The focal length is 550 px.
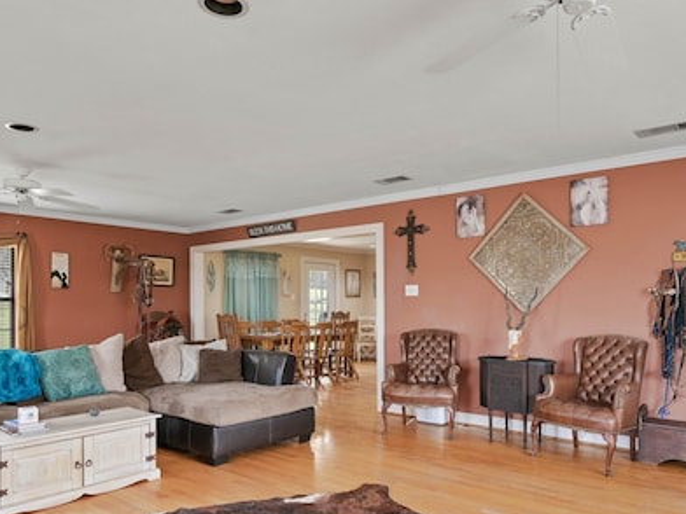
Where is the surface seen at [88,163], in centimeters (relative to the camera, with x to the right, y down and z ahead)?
(-215, -78, 483)

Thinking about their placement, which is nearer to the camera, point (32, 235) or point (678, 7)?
point (678, 7)

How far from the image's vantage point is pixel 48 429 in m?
3.45

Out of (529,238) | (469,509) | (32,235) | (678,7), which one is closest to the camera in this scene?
(678,7)

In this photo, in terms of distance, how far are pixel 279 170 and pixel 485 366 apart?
2578 mm

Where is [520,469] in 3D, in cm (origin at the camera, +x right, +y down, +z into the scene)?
(130, 155, 383)

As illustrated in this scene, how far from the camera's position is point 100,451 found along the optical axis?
11.5ft

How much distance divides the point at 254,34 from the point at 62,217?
224 inches

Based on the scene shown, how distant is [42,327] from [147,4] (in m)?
5.86

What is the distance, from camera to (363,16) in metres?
2.38

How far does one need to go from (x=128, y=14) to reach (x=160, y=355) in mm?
3493

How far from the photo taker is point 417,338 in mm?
5462

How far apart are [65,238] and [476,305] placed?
17.5ft

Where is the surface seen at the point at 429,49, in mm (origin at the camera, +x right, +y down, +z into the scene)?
(416, -975, 2678)

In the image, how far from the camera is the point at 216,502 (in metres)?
3.27

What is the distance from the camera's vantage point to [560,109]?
3.47 m

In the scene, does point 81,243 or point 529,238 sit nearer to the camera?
point 529,238

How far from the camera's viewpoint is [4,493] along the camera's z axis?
308 cm

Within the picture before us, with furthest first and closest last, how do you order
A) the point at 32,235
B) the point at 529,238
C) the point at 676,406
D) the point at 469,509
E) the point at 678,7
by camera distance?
1. the point at 32,235
2. the point at 529,238
3. the point at 676,406
4. the point at 469,509
5. the point at 678,7

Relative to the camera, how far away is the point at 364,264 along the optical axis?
40.4ft

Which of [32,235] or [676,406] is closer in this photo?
[676,406]

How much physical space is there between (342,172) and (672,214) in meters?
2.78

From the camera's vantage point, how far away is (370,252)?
12.1m
